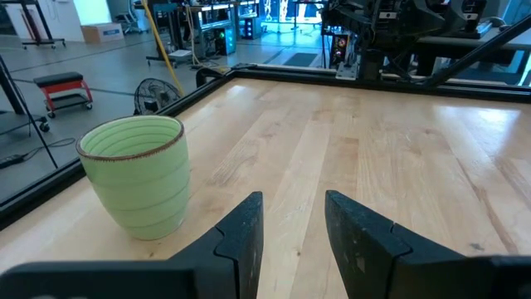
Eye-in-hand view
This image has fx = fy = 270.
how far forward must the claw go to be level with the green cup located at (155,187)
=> Close to 107 mm.
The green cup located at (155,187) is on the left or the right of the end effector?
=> That's left.
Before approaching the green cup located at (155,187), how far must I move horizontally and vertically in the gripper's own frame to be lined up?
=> Shift 106 mm to the left and 50 mm down.
